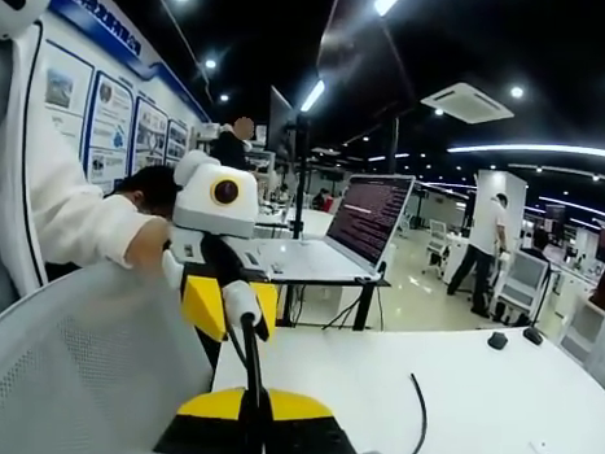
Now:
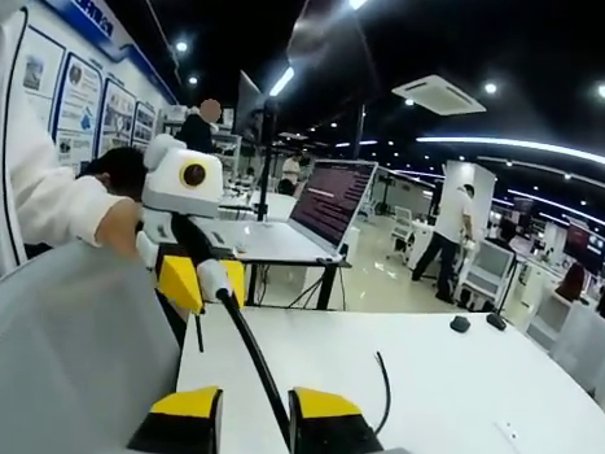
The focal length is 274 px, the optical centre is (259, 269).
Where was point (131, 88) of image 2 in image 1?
[162, 106]
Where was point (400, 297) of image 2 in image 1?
[436, 313]
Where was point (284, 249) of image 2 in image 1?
[321, 268]
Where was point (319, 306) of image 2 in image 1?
[356, 326]
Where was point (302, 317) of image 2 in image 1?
[338, 337]
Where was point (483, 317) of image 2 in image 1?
[520, 332]
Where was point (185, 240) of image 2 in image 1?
[214, 260]
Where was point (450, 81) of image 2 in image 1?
[477, 87]
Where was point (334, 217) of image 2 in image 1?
[372, 234]
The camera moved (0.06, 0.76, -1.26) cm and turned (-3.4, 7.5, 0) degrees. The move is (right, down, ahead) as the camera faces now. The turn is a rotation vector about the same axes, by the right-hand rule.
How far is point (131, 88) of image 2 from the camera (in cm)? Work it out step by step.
Same point in image 1: (162, 106)
Lens distortion: too large to triangulate
Estimated depth ≈ 239.9 cm
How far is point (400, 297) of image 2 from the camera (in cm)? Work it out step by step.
Same point in image 1: (436, 313)
Lens distortion: too large to triangulate
Estimated depth ≈ 286.3 cm
